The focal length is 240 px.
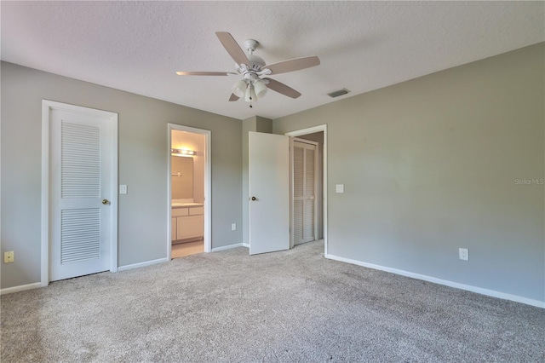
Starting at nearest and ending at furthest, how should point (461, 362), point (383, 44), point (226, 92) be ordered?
point (461, 362) < point (383, 44) < point (226, 92)

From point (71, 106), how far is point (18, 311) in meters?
2.14

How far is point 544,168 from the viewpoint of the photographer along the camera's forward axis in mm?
2133

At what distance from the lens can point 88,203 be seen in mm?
2957

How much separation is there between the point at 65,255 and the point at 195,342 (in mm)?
2208

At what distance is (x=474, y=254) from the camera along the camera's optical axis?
8.09ft

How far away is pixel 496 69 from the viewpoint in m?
2.35

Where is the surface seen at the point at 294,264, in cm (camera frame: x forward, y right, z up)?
(340, 31, -117)

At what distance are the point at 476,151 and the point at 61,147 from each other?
4.52m

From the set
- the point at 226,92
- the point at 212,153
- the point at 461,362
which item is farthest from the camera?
the point at 212,153

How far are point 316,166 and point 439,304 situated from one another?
3206mm

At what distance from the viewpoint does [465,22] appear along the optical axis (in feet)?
6.17

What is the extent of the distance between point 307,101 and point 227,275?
269cm

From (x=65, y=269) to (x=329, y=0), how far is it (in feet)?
12.5

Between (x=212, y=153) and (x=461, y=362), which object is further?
(x=212, y=153)

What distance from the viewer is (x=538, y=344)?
1.66 metres

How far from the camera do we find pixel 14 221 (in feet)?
8.16

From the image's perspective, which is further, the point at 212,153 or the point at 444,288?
the point at 212,153

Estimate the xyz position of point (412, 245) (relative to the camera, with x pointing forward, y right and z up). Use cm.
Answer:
(288, 167, -77)

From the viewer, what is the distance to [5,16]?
71.0 inches

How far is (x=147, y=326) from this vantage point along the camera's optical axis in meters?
1.88

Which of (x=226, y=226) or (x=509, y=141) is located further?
(x=226, y=226)

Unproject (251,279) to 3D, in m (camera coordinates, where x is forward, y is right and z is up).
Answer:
(2.86, -0.25, -1.16)
